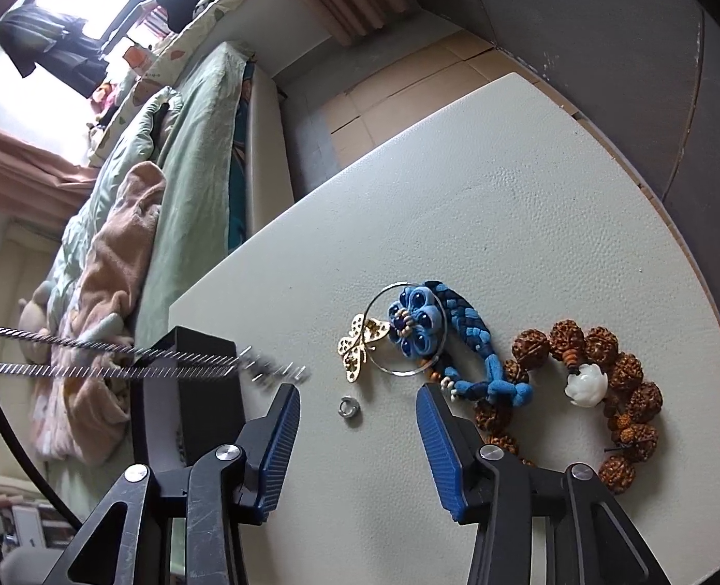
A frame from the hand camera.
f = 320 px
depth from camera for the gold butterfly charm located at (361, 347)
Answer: The gold butterfly charm located at (361, 347) sits about 0.183 m away.
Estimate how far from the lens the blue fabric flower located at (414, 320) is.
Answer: Maybe 0.158 m.
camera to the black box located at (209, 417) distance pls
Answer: Roughly 0.193 m.
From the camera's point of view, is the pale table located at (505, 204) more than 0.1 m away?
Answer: yes
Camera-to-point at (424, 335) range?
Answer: Approximately 0.154 m.
